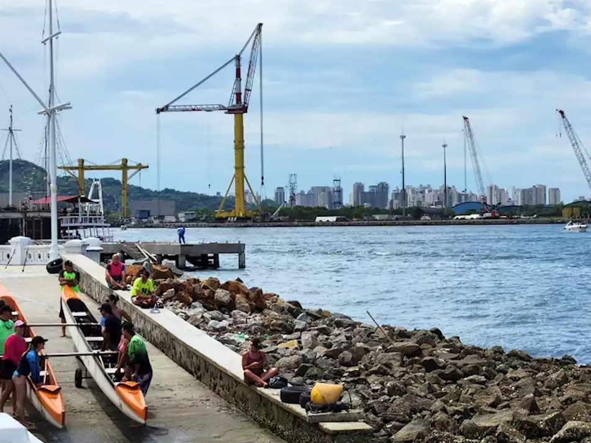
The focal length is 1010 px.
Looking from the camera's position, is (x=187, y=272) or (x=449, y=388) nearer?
(x=449, y=388)

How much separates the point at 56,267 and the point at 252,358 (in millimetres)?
21163

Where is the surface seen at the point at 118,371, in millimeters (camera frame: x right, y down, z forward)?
(-2826, 2411, 16356)

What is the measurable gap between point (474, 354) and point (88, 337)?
991 cm

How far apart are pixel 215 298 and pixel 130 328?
13.1 metres

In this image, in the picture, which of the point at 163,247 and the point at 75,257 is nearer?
the point at 75,257

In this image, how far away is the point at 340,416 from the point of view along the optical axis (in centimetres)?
1359

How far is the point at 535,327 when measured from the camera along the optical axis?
39.2m

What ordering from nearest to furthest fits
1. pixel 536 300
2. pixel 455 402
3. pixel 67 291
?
pixel 455 402 < pixel 67 291 < pixel 536 300

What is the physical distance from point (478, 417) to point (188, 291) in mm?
13376

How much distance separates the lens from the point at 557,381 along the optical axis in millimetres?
20928

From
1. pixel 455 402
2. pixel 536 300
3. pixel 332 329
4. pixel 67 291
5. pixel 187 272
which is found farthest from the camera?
pixel 187 272

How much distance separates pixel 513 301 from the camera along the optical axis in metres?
49.5

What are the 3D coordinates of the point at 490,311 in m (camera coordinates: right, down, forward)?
(8.85, 4.07, 45.65)

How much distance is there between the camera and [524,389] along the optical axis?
19.3m

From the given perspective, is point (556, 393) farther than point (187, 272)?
No

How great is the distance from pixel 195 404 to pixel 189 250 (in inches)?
2290

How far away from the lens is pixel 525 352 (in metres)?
30.4

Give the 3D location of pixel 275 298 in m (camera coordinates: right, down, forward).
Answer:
(-0.66, 2.60, 34.12)

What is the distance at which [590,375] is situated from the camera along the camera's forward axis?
2302 cm

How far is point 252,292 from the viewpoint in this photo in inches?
1254

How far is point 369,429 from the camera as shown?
13.5 metres

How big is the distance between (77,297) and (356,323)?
12.1 m
